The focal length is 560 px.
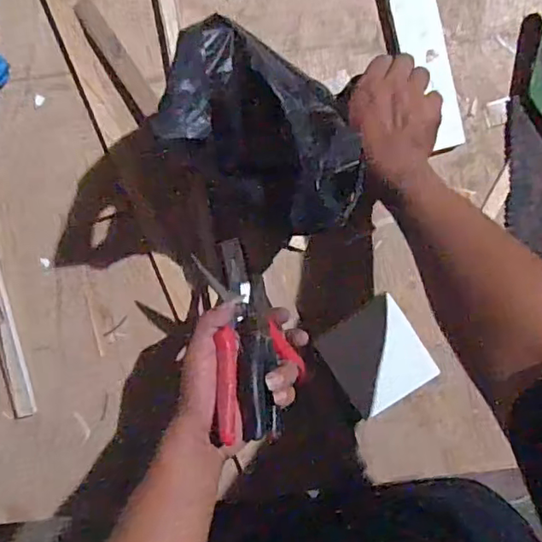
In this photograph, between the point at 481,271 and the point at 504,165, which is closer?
the point at 481,271

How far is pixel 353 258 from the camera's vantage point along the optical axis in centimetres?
61.8

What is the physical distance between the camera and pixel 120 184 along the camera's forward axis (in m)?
0.61

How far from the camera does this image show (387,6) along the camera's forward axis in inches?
22.53

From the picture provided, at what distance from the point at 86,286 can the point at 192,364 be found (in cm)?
19.9

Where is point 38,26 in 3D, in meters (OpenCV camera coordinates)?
(-0.235, -0.248, 0.580)

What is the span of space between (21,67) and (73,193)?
136mm

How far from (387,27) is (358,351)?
0.34 meters

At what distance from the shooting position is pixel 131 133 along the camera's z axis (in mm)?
601

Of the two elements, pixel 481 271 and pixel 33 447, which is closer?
pixel 481 271

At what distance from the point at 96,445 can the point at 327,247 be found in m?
0.34

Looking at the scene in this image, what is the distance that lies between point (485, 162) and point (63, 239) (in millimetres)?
464

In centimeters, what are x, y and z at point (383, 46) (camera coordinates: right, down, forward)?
(11.9, -23.5, 58.6)

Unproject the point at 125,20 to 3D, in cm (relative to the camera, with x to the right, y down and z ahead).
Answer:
(-14.7, -25.5, 57.9)

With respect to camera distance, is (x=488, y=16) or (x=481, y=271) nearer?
(x=481, y=271)

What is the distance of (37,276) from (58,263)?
0.089 feet

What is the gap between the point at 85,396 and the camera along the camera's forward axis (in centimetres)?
63.2

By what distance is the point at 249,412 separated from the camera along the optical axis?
0.49 meters

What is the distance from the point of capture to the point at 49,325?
62.1 cm

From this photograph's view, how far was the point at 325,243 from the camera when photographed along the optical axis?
61.9 centimetres

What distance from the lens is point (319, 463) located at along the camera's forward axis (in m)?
0.51
